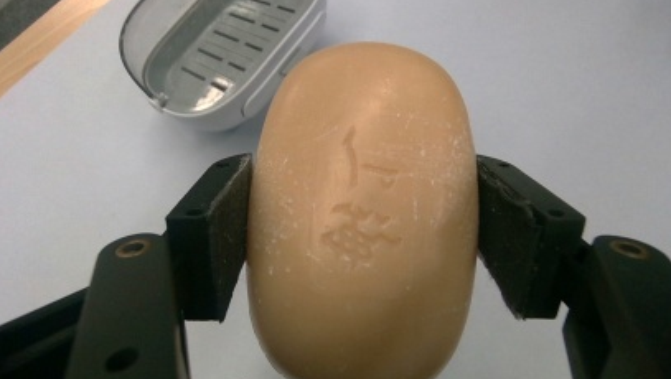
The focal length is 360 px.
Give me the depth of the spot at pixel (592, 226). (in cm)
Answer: 20.9 cm
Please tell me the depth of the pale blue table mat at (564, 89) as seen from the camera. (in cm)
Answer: 23.2 cm
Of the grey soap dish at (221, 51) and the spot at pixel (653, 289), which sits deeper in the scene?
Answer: the grey soap dish at (221, 51)
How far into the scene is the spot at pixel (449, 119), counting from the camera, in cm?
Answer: 9.4 cm
